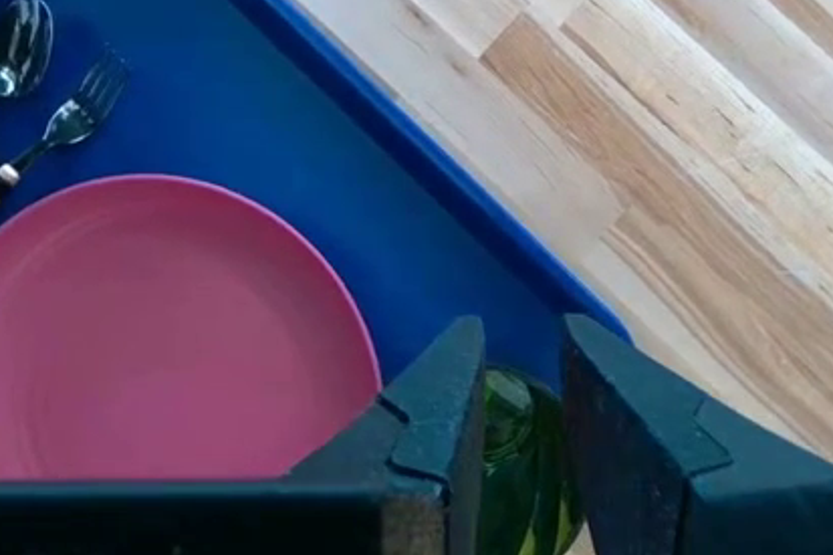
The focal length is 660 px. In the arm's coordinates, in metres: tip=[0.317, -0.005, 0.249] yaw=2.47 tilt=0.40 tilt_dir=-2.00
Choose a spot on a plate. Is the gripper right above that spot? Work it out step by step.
Plate: pixel (146, 352)
Where the gripper would land: (532, 276)
Gap right in the image ≈ -0.219 m
Gap up in the image ≈ -0.045 m
Image right, in the arm's axes = (cos(yaw), sin(yaw)) = (cos(2.47), sin(2.47)) = (-0.783, 0.622)
Image up, in the arm's axes = (-sin(yaw), cos(yaw)) = (-0.622, -0.783)
Move = gap right × image right + gap up × image up = -0.219 × (-0.783, 0.622) + (-0.045) × (-0.622, -0.783) = (0.199, -0.101) m
New position = tip + move = (0.317, -0.005) + (0.199, -0.101) = (0.516, -0.106) m
Distance to move = √(0.199² + (-0.101)²) = 0.223 m
Lined up (within 0.02 m)? 0.223 ≥ 0.02, so no
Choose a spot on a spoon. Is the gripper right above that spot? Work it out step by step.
Spoon: pixel (21, 35)
Where the gripper would land: (532, 276)
Gap right in the image ≈ -0.291 m
Gap up in the image ≈ 0.136 m
Image right, in the arm's axes = (cos(yaw), sin(yaw)) = (cos(2.47), sin(2.47)) = (-0.783, 0.622)
Image up, in the arm's axes = (-sin(yaw), cos(yaw)) = (-0.622, -0.783)
Move = gap right × image right + gap up × image up = -0.291 × (-0.783, 0.622) + 0.136 × (-0.622, -0.783) = (0.143, -0.287) m
New position = tip + move = (0.317, -0.005) + (0.143, -0.287) = (0.460, -0.292) m
Distance to move = √(0.143² + (-0.287)²) = 0.321 m
Lined up (within 0.02 m)? 0.321 ≥ 0.02, so no
